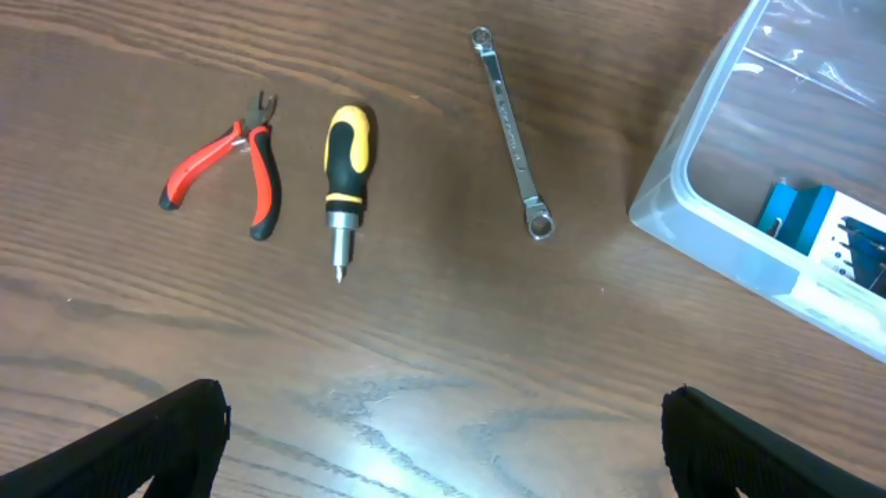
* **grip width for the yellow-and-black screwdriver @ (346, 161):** 2.5 cm
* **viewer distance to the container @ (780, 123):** 32.1 cm
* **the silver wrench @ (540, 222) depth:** 31.6 cm
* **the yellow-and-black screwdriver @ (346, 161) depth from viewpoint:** 30.0 cm
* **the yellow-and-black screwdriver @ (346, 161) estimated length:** 11.0 cm
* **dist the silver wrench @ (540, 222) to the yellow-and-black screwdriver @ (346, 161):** 13.9 cm
